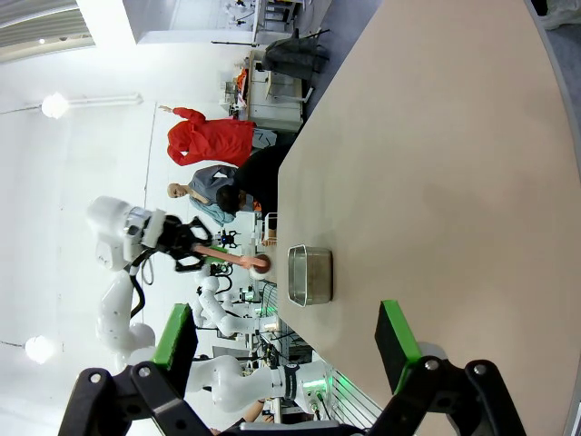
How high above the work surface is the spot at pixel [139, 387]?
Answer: about 9.8 inches
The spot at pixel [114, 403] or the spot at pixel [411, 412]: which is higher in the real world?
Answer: the spot at pixel [114, 403]
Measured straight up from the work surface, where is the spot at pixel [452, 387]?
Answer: about 5.7 inches
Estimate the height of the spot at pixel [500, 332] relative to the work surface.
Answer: about 0.0 inches
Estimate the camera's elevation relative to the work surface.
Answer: about 8.7 inches
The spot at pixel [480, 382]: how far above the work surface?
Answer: about 5.4 inches
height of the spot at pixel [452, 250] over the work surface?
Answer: about 0.0 inches
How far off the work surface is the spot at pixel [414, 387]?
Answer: about 6.3 inches
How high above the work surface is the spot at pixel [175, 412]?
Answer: about 9.3 inches
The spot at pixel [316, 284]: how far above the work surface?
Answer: about 1.5 inches
